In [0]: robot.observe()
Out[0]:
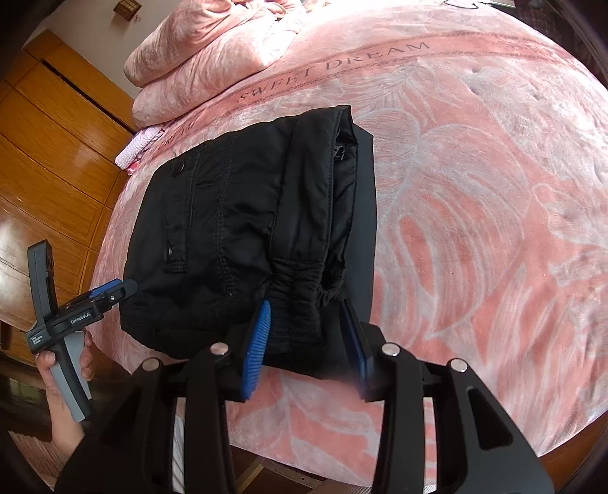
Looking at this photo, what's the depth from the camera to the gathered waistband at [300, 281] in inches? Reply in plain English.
The distance between the lens and the gathered waistband at [300, 281] is 5.4 inches.
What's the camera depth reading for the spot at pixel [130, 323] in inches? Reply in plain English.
The camera sees the spot at pixel [130, 323] at a depth of 7.8 inches.
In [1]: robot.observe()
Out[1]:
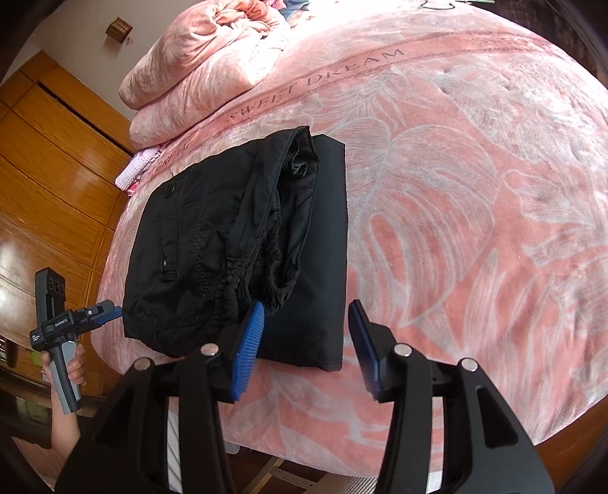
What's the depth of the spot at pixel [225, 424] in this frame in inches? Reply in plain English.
The spot at pixel [225, 424] lies at roughly 6.9 inches from the camera.
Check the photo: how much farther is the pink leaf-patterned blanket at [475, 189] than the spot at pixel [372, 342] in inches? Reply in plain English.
Subtracting the depth of the spot at pixel [372, 342] from that of the pink leaf-patterned blanket at [475, 189] gives 2.9 inches.
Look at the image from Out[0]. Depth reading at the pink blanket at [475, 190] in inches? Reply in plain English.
The z-distance from the camera to the pink blanket at [475, 190] is 6.0 inches.
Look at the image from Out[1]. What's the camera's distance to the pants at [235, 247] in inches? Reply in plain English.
Seen from the camera, the pants at [235, 247] lie at a depth of 6.3 inches.
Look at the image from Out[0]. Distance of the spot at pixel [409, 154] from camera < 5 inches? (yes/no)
No.
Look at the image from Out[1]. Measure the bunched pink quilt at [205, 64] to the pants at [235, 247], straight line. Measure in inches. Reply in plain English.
The segment joining the bunched pink quilt at [205, 64] and the pants at [235, 247] has a length of 26.3 inches.
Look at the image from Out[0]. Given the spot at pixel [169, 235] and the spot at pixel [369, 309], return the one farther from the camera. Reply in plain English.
Seen from the camera, of the spot at pixel [169, 235] and the spot at pixel [369, 309] the further one is the spot at pixel [169, 235].
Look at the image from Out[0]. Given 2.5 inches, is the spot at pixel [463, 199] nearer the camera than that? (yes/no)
No.
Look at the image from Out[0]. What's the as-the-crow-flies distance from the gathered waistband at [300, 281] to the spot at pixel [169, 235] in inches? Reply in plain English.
The real-world distance between the gathered waistband at [300, 281] and the spot at pixel [169, 235] is approximately 5.4 inches.
